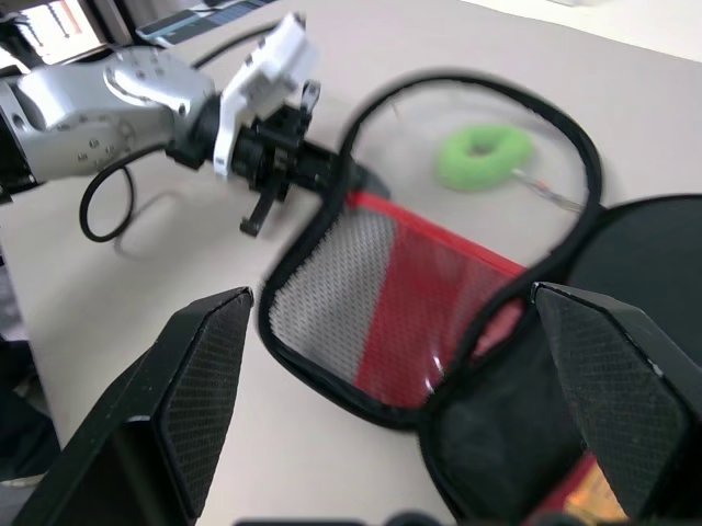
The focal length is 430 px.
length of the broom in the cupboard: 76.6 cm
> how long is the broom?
the broom is 76.6 cm long.
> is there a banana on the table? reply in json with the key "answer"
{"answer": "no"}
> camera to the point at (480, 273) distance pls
10.7 inches
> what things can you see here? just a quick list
robot arm, mesh pouch, fuzzy ring, gripper fingers, table
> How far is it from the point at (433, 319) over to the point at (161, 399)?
8.4 inches
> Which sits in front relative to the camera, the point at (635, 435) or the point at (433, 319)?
The point at (635, 435)
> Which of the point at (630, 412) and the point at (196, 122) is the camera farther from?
The point at (196, 122)
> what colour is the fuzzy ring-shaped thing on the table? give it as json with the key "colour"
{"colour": "green"}
